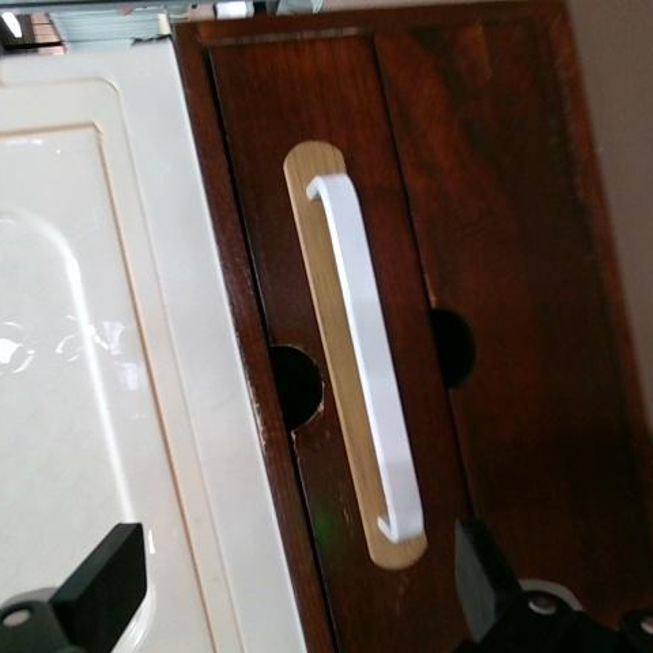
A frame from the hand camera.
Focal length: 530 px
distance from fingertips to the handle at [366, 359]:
0.07 meters
